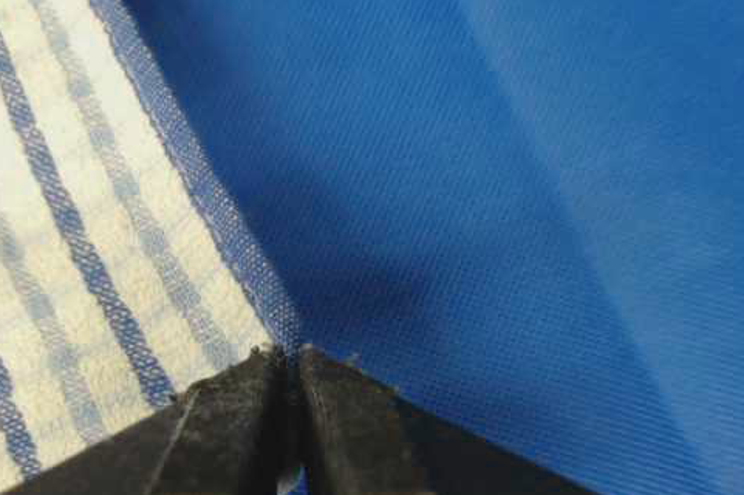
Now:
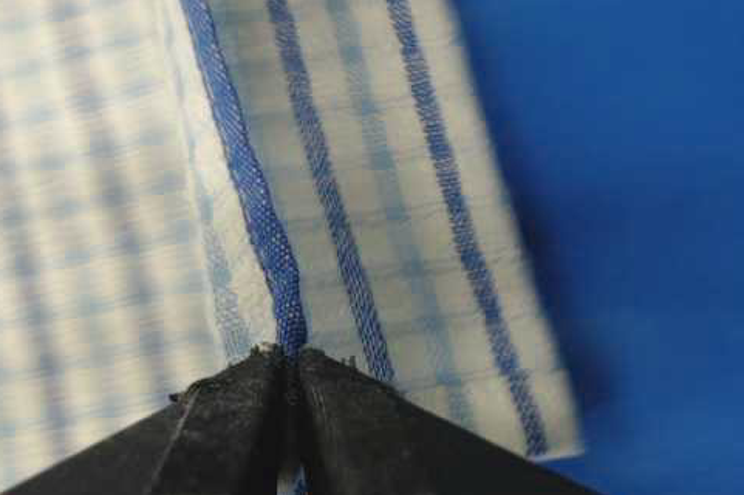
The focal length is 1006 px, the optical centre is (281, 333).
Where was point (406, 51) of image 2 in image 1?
out of view
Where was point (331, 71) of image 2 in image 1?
out of view
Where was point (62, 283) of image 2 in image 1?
out of view
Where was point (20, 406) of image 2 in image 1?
out of view
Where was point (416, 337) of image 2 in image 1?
out of view
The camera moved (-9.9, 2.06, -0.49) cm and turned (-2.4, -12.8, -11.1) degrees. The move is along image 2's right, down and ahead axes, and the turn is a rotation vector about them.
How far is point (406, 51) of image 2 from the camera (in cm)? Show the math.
In image 1: out of view, so can't triangulate
Depth ≈ 23.7 cm
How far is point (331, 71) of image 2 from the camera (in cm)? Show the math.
In image 1: out of view, so can't triangulate
Depth ≈ 24.0 cm
